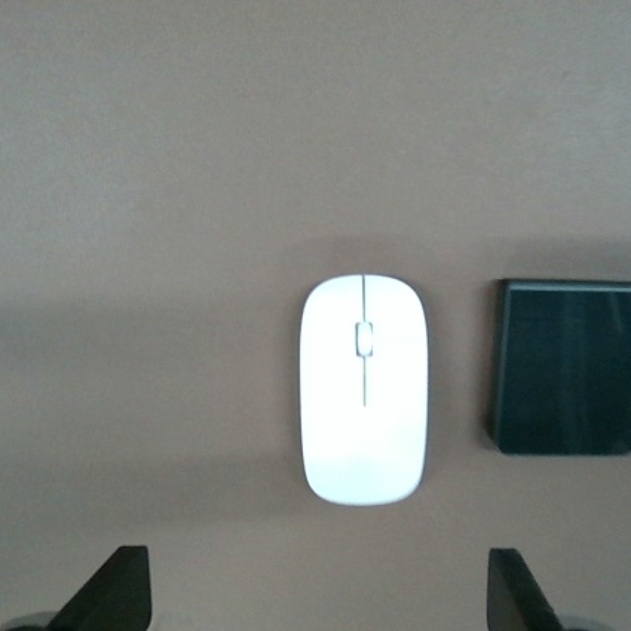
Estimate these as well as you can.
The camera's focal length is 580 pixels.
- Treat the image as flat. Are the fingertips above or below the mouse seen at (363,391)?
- below
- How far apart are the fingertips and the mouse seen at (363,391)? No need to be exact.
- 4 in
